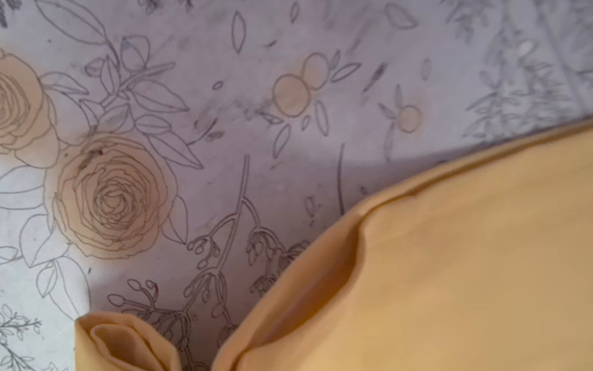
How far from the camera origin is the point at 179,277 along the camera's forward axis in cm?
12.3

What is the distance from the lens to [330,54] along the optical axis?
0.130m

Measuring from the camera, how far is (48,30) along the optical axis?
3.77 inches

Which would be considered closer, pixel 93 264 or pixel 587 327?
pixel 93 264

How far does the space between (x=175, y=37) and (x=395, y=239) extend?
99mm

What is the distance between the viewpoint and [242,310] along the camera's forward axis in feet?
0.442

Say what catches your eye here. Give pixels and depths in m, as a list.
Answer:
- mustard-yellow skirt [478, 324]: 0.161 m

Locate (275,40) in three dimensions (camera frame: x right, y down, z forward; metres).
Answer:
(-0.008, -0.040, 0.122)

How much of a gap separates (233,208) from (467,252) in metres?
0.089

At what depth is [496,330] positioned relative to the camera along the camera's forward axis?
0.165 meters

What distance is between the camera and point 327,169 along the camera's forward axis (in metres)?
0.137

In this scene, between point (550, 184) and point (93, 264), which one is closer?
point (93, 264)

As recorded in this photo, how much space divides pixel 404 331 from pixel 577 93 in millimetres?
97

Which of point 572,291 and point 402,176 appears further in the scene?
point 572,291

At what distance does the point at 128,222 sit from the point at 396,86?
0.319 ft

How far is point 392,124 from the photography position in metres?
0.143

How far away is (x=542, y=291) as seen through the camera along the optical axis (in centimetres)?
17.0

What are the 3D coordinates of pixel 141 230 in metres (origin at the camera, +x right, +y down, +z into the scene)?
(-0.051, 0.014, 0.115)
